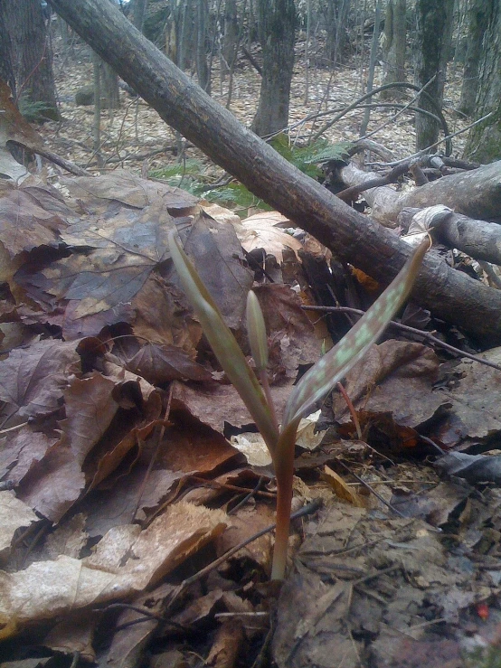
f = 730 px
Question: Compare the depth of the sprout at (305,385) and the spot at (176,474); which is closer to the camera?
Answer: the sprout at (305,385)

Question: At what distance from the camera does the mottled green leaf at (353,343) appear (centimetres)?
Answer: 22.7 cm

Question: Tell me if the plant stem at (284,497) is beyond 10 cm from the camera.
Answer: yep

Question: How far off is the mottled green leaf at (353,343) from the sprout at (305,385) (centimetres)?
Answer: 2.2 cm

